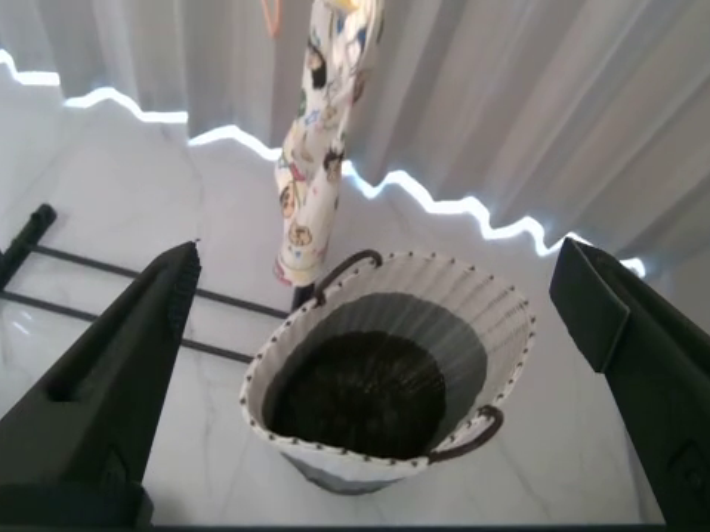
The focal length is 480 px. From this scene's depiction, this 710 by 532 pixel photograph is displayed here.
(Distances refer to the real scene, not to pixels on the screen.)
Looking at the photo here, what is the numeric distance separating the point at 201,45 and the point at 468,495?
4.225 ft

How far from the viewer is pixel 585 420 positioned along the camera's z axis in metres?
1.24

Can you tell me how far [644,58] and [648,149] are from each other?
0.25 m

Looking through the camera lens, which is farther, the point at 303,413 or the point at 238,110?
the point at 238,110

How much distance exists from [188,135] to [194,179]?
0.514 feet

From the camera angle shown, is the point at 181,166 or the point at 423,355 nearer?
the point at 423,355

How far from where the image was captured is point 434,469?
109.9 cm

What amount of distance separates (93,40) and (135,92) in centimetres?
16.7

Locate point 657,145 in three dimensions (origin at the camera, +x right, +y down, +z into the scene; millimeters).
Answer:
(732, -293, 1175)

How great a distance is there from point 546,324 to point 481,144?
540 mm

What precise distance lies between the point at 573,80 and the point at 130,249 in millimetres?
1159

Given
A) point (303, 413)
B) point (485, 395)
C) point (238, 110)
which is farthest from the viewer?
point (238, 110)

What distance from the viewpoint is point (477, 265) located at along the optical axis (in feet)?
4.71

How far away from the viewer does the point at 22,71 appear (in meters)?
1.41

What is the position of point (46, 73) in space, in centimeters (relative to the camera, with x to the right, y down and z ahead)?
(-92.8, -58.1, 140.2)

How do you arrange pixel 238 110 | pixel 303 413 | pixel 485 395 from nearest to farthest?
1. pixel 485 395
2. pixel 303 413
3. pixel 238 110

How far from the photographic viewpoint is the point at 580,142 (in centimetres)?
123.0

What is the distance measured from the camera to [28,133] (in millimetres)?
1350

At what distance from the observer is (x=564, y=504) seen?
1118 mm

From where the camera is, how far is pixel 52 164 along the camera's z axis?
4.323 ft

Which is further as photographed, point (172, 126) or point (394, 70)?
point (172, 126)

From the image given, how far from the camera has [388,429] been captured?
43.81 inches

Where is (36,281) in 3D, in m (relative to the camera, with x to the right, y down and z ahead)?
(-0.777, 0.038, 1.138)
